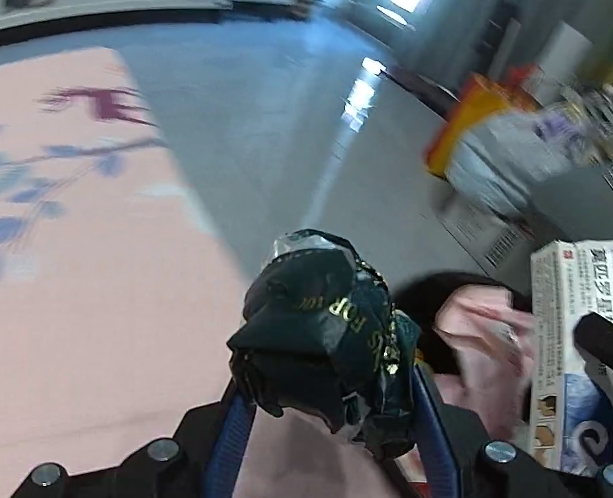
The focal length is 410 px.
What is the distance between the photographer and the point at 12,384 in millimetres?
154

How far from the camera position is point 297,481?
0.544ft

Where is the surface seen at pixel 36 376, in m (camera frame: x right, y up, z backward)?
(-0.135, -0.060, -0.162)

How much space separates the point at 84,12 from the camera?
1326 mm

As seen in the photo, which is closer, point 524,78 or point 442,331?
point 442,331

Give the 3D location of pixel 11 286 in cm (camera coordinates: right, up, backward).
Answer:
(-17.0, -1.8, -18.9)

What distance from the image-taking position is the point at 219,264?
243mm

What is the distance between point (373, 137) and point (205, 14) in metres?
1.126

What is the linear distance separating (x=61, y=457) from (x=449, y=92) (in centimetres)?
203.1

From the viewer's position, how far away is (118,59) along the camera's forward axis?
1.307ft

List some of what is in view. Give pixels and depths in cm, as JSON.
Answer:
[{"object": "pink floral cloth", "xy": [16, 325], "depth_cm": 17.5}, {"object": "crumpled dark green foil wrapper", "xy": [326, 341], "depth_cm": 9.2}]

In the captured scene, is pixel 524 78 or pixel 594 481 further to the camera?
pixel 524 78

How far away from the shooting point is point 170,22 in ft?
5.397

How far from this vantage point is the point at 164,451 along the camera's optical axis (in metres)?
0.071

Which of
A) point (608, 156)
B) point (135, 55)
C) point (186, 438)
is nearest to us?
point (186, 438)

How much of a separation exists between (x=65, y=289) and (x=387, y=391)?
0.616 feet

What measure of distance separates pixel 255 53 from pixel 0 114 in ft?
4.920

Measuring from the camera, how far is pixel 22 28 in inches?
47.33
